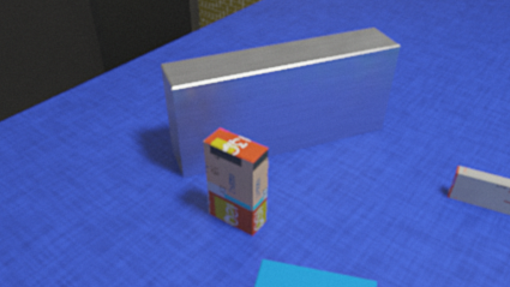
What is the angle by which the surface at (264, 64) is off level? 1°.
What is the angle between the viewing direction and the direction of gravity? 52°.
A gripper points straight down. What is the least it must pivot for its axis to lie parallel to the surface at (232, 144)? 89°.
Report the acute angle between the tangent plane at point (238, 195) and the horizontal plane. 90°.
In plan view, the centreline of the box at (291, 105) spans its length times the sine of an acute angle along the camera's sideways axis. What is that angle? 69°.
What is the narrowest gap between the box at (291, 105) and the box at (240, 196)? 3.3 cm.
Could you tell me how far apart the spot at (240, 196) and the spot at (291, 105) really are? 9.1 cm.
